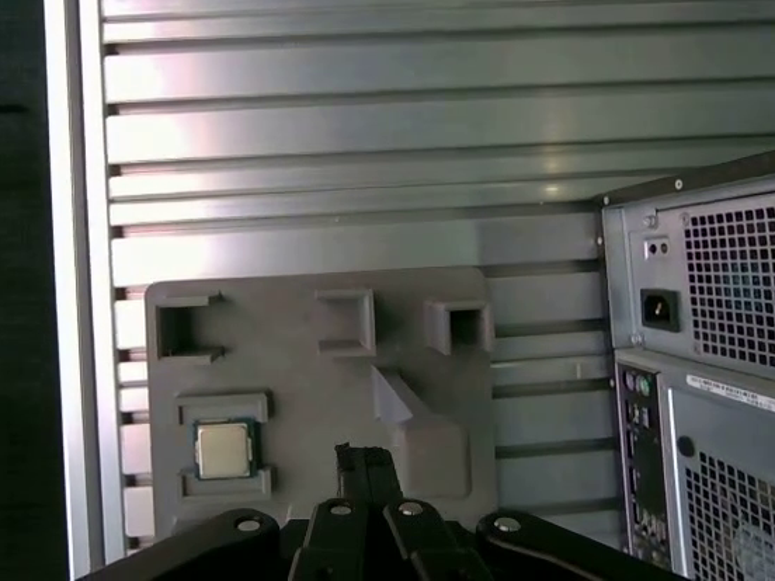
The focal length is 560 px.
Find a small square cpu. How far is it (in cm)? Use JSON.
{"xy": [225, 441], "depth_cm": 33.6}
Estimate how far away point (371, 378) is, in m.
0.355
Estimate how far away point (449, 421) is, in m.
0.223
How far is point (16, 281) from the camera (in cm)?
117.9
